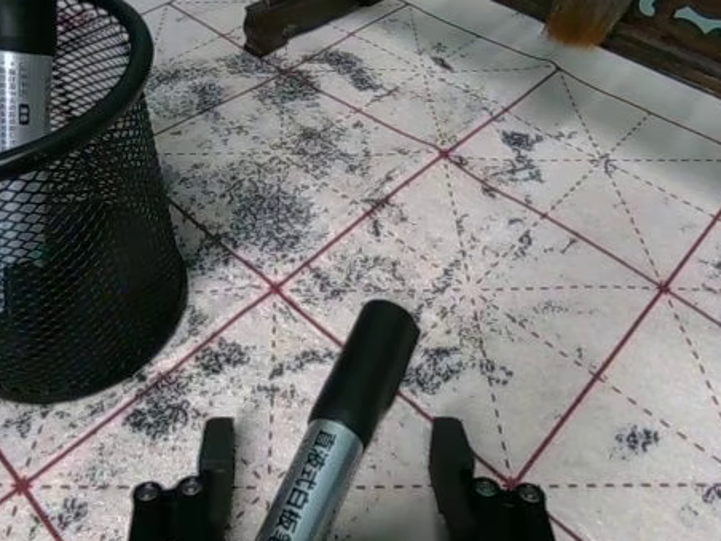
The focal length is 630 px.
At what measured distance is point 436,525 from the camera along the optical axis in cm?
17.6

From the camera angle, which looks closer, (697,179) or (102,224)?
(102,224)

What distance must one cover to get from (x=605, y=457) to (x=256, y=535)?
104 mm

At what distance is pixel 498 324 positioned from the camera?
0.720 ft

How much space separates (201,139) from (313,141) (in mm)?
49

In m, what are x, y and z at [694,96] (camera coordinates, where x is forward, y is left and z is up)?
(0.313, -0.162, 0.085)

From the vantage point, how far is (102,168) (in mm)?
146

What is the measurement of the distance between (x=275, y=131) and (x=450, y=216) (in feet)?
0.288

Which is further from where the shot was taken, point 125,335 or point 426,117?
point 426,117

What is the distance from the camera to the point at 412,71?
1.028 ft

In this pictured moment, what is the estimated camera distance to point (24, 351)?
169 mm

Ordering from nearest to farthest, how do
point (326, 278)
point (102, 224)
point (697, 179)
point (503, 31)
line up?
point (102, 224)
point (326, 278)
point (697, 179)
point (503, 31)

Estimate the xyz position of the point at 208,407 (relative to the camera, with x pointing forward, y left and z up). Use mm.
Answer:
(192, 47, -42)

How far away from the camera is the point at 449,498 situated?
149 mm

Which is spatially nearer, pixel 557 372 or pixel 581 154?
pixel 557 372

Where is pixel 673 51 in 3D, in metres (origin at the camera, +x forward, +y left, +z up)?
(0.229, -0.112, 0.079)

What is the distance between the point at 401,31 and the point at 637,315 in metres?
0.197

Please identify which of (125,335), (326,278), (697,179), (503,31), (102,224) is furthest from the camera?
(503,31)

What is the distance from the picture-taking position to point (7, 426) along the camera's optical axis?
0.182 metres

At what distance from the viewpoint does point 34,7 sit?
0.510ft

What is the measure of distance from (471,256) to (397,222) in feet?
0.101

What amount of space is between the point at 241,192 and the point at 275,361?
0.262ft

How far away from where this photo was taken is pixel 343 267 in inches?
9.08
